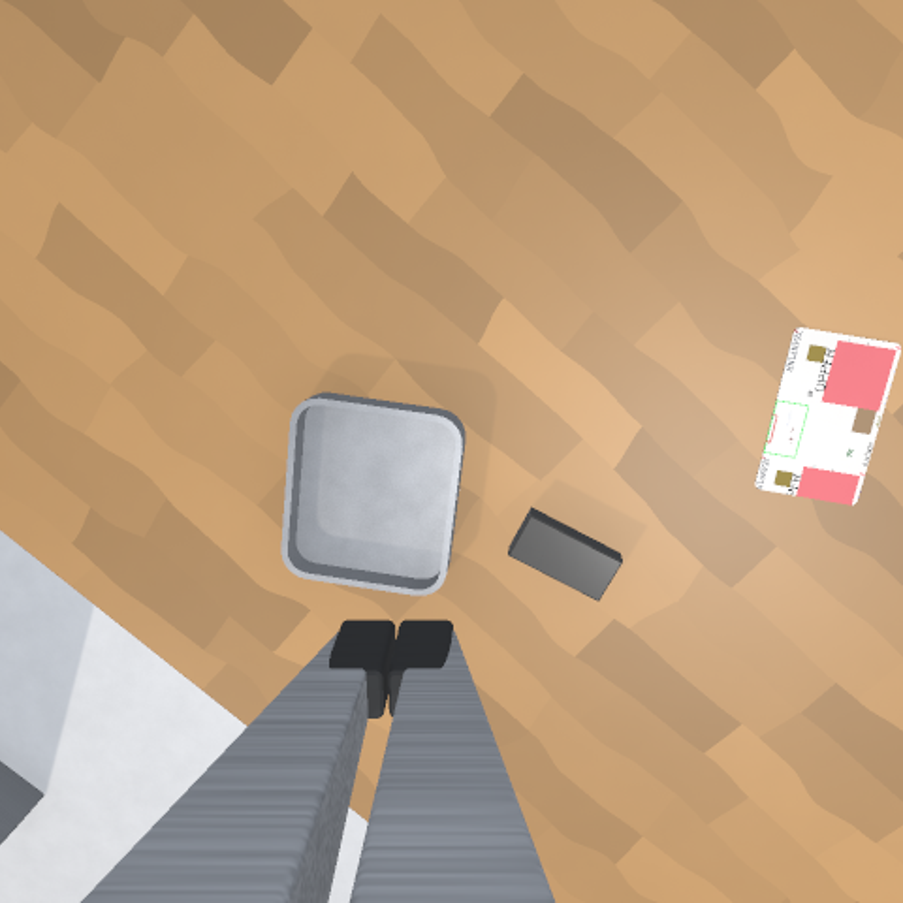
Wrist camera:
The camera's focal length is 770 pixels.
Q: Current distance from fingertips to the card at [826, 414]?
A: Roughly 12.8 in.
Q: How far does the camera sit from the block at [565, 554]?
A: 16.1 in or so.
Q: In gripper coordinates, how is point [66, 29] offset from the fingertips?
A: Shift 7.5 in to the left, 6.4 in up and 11.8 in forward.
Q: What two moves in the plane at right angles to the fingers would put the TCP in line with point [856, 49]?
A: Slide 7.3 in to the right and 5.8 in up.
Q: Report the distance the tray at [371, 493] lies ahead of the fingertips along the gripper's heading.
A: 10.9 in more.
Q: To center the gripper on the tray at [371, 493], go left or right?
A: Confirmed: left.
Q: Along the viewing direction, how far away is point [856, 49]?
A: Somewhere near 14.0 in.
